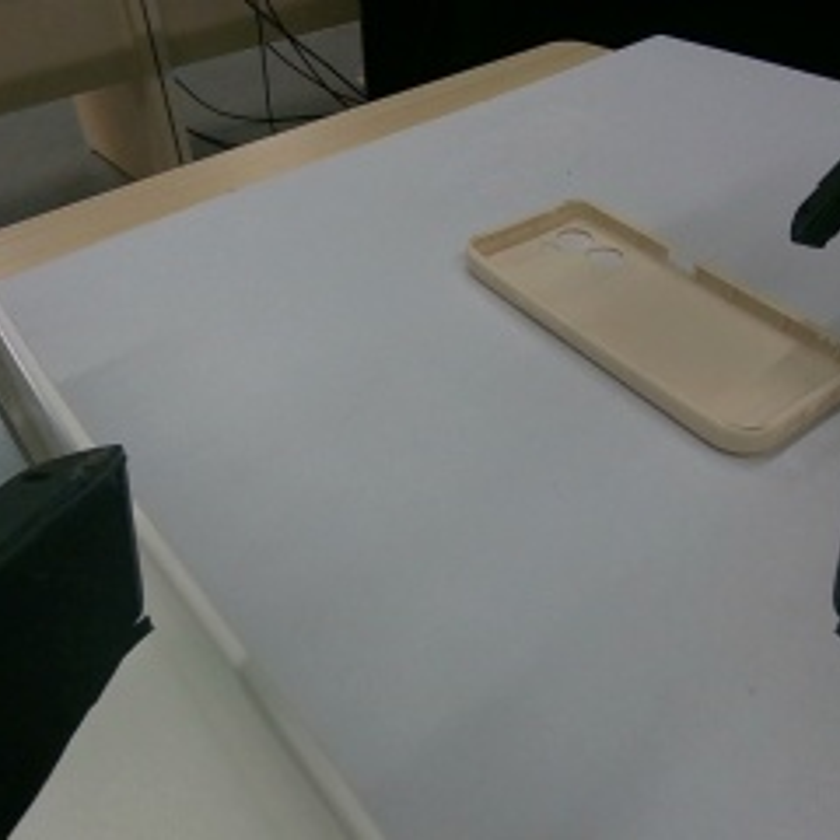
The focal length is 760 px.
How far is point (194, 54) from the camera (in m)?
1.610
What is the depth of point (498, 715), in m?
0.203
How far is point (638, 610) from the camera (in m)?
0.227
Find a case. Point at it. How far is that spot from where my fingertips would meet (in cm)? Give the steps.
Where the fingertips would meet: at (490, 471), depth ~ 11.4 cm
Case: at (666, 323), depth ~ 33.0 cm
Forward = object depth - fingertip depth = 33.0 - 11.4 = 21.6 cm
Right of the fingertips ~ 9.5 cm
Down from the fingertips ~ -5.0 cm
Distance = sqrt(forward**2 + right**2 + down**2) = sqrt(21.6**2 + 9.5**2 + (-5.0)**2) = 24.1 cm
